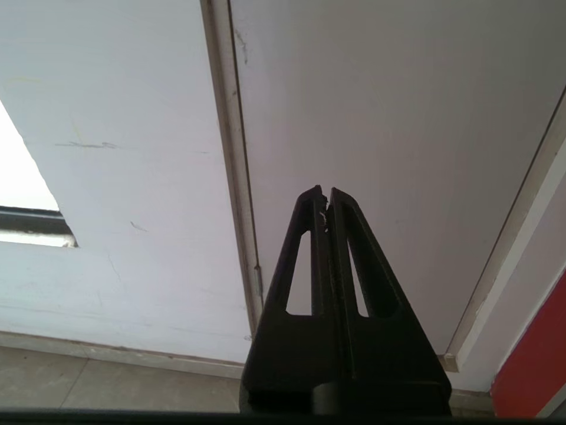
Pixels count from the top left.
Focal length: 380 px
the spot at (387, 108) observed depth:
63.1 cm
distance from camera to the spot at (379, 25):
55.6 cm
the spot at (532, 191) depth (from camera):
67.9 cm
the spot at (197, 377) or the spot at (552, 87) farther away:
the spot at (197, 377)
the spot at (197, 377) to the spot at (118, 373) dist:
25.4 cm
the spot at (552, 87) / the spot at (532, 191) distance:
19.1 cm
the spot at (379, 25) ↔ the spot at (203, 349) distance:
96.9 cm
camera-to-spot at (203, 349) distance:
114.0 cm
